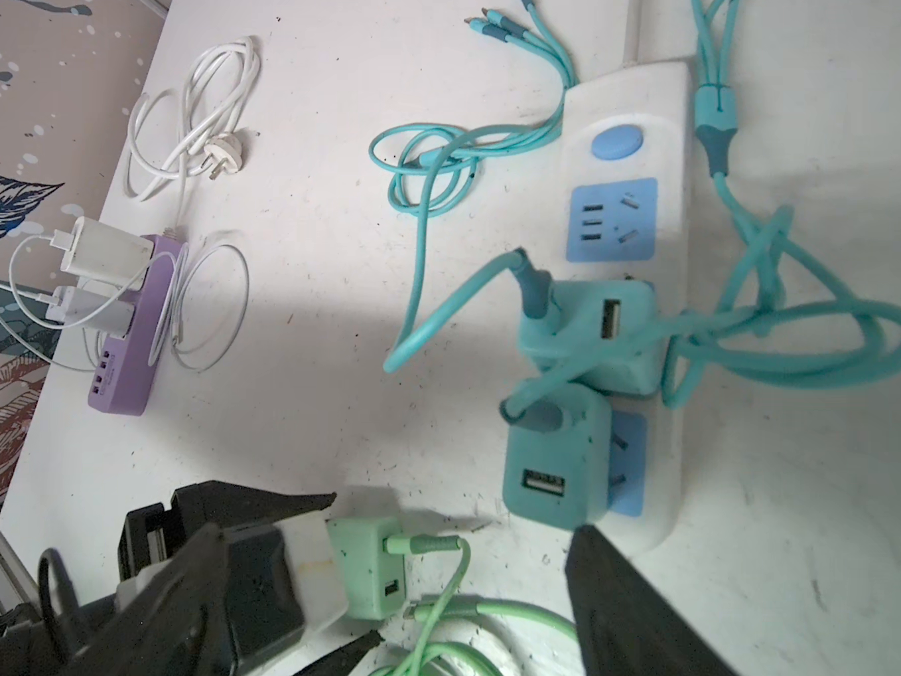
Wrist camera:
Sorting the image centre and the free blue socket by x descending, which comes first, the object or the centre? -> the object
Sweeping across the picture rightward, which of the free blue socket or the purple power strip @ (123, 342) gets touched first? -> the purple power strip
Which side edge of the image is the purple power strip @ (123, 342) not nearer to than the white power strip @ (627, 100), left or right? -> right
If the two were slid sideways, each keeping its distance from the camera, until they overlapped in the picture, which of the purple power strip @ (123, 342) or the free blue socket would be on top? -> the free blue socket
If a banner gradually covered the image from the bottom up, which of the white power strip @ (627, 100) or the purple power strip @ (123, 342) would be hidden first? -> the purple power strip
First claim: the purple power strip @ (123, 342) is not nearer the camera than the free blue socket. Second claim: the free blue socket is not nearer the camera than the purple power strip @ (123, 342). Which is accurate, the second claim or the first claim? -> the first claim
